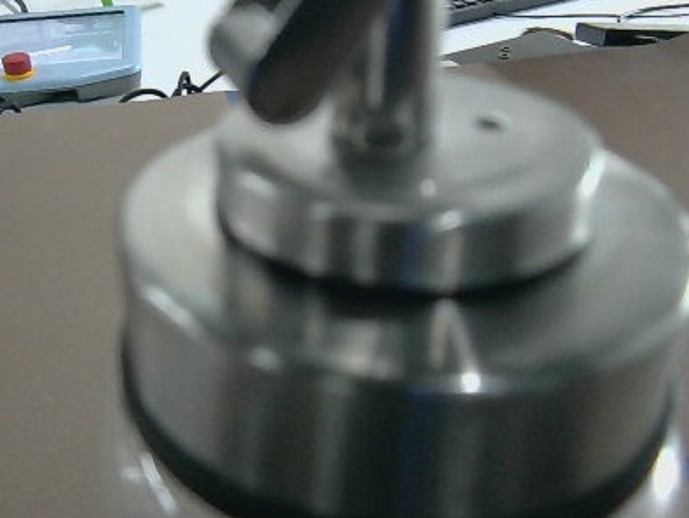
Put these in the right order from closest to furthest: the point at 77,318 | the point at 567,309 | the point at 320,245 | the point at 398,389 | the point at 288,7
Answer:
1. the point at 288,7
2. the point at 398,389
3. the point at 320,245
4. the point at 567,309
5. the point at 77,318

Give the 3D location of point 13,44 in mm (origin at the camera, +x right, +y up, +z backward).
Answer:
(-379, 246, -888)

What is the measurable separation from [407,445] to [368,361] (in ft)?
0.082

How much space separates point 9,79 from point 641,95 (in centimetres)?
58.9

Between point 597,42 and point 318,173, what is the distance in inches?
28.48

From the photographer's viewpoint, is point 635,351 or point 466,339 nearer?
point 466,339

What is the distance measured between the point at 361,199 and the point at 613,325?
9.6 cm

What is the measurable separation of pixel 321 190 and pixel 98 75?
2.131ft

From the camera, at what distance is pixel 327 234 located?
23.6 cm

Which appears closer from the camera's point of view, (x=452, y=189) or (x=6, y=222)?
(x=452, y=189)

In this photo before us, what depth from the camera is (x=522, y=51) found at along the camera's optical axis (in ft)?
2.525

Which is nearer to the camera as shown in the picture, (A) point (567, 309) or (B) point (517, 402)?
(B) point (517, 402)

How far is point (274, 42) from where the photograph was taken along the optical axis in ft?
0.623

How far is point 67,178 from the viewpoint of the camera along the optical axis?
1.602 feet

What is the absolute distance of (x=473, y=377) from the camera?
0.224 metres

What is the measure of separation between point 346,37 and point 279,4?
0.022 metres

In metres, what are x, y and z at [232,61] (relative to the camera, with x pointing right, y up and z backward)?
(-0.028, 0.050, -0.200)

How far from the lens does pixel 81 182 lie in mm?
485

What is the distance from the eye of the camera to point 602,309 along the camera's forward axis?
27.1 centimetres

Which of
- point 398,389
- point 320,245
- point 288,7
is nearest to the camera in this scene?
point 288,7

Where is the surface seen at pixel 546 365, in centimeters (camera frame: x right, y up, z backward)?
(5.8, -3.0, -23.8)

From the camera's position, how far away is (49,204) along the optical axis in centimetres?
46.2

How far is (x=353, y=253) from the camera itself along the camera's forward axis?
0.236 m
